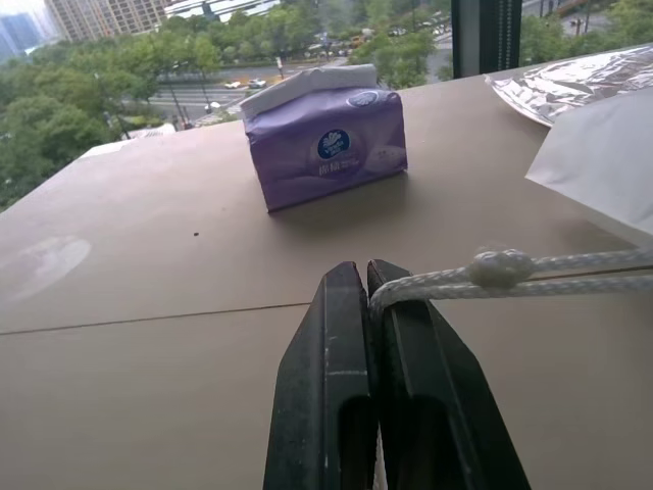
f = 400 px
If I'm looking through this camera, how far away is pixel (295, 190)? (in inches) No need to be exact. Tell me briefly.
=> Seen from the camera, pixel (295, 190) lies at a depth of 13in.
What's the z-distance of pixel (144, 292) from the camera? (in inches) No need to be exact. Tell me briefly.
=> From the viewpoint of this photo, pixel (144, 292) is 11in away.
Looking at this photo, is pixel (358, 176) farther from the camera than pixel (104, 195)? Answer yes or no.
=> No.
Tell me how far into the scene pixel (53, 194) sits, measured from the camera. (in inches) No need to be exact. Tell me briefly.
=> Pixel (53, 194) has a depth from the camera of 21in.
